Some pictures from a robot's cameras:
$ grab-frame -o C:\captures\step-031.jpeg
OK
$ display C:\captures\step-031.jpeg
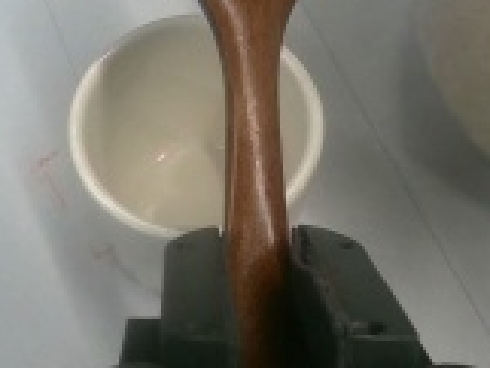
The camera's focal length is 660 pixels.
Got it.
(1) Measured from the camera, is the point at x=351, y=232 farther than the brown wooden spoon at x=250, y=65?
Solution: yep
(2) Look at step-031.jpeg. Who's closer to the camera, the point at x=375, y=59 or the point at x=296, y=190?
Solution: the point at x=296, y=190
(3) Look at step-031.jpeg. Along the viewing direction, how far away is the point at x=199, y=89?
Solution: 7.8 inches
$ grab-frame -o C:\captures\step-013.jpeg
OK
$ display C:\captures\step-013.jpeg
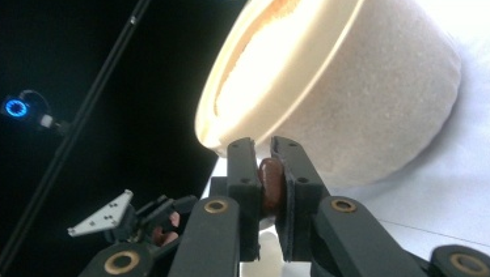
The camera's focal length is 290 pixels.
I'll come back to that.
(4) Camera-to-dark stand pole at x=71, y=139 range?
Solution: 42.3 inches
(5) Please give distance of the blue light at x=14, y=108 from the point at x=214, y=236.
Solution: 49.5 inches
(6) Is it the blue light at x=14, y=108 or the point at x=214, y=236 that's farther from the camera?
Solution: the blue light at x=14, y=108
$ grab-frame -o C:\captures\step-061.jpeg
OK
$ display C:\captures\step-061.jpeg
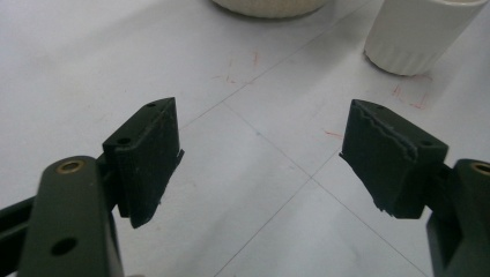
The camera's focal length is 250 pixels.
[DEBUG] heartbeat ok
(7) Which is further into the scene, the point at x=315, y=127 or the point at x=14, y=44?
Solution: the point at x=14, y=44
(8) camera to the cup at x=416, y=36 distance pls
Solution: 7.5 inches
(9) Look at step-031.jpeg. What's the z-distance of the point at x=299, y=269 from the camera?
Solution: 3.6 inches
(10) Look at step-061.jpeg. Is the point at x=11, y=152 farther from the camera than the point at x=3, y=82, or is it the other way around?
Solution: the point at x=3, y=82
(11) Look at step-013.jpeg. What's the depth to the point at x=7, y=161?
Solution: 38.6 inches
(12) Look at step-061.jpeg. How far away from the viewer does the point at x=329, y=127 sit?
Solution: 7.6 inches
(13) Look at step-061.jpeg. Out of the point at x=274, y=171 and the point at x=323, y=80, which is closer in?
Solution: the point at x=274, y=171
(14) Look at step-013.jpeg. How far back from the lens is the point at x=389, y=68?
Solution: 6.9 inches
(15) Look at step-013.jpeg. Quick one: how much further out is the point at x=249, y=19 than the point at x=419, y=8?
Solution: 3.7 inches
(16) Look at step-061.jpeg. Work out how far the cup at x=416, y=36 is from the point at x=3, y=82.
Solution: 13.2 inches
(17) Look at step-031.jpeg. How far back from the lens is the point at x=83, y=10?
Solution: 10.3 inches
